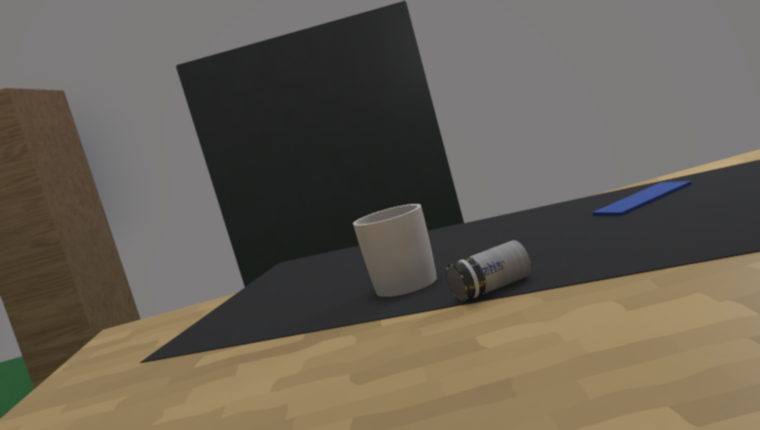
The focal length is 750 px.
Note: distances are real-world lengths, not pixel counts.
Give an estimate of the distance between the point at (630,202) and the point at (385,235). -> 22 centimetres
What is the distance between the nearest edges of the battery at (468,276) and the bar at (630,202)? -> 13 centimetres
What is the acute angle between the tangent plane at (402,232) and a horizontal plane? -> 89 degrees
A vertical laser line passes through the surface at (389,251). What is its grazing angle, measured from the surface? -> 2 degrees
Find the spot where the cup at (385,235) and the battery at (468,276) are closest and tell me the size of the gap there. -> 5 centimetres
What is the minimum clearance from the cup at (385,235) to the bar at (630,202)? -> 15 centimetres
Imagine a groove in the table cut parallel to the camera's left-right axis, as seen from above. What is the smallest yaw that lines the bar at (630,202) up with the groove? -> 31 degrees
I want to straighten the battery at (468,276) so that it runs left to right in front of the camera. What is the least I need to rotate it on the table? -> 23 degrees
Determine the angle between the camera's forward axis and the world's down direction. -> 82 degrees
